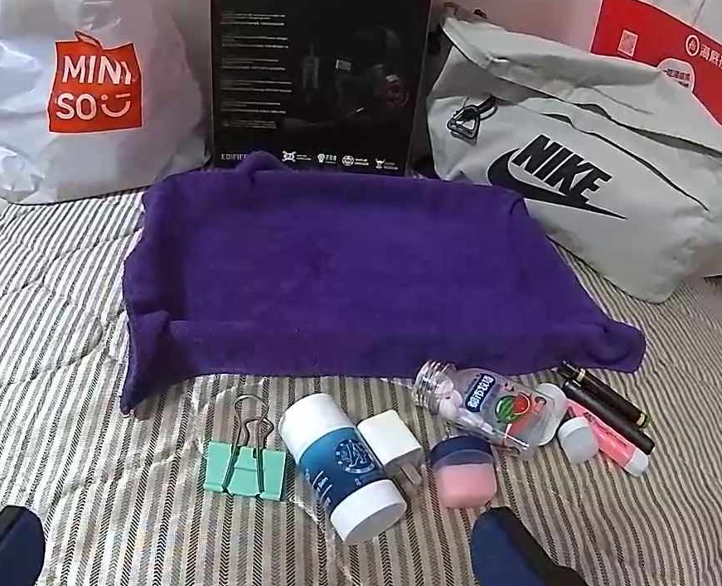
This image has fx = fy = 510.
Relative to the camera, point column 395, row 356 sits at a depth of 31.9 cm.
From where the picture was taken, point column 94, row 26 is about 32.5 cm away.
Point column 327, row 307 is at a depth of 36.7 cm.
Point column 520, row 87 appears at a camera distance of 48.0 cm.
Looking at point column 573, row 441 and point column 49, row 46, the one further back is point column 49, row 46.
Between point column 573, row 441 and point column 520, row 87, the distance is 35.6 cm.
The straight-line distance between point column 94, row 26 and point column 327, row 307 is 29.2 cm.
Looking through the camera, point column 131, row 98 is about 39.1 cm away.
